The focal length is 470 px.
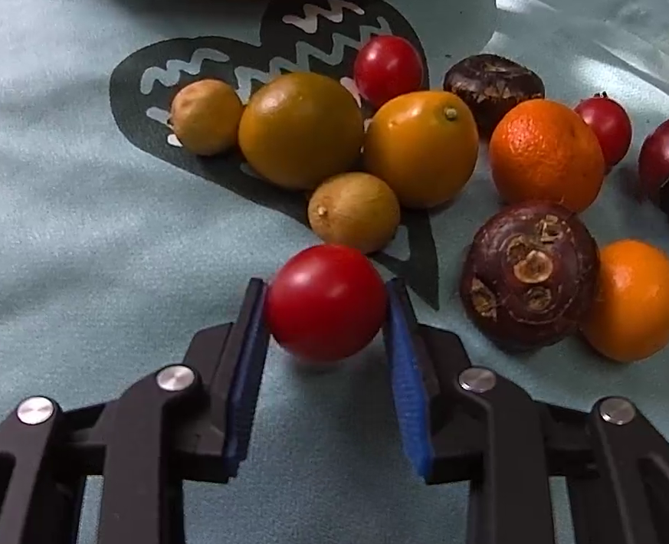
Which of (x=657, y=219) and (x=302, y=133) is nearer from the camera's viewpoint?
(x=302, y=133)

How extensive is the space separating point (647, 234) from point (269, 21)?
0.645 feet

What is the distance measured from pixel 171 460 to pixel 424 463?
4.1 centimetres

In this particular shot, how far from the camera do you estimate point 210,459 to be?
7.3 cm

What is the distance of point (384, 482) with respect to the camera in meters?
0.12

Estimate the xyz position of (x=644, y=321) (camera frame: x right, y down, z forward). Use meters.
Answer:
(0.090, 0.019, 0.117)

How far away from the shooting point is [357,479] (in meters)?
0.12

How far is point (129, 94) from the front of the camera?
0.17 m

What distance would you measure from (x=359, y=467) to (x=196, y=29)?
7.58 inches

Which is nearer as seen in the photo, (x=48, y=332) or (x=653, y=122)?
(x=48, y=332)

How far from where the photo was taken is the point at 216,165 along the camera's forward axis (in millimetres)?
160

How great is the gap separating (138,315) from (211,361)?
5.1 centimetres

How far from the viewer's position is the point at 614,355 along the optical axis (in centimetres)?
12.7

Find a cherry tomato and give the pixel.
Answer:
(325,302)

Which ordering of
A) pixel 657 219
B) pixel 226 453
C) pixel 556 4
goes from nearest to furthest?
pixel 226 453 → pixel 657 219 → pixel 556 4

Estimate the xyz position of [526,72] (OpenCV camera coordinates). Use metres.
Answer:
(0.080, -0.078, 0.168)

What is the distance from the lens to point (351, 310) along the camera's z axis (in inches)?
4.32

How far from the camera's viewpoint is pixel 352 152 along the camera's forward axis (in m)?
0.14
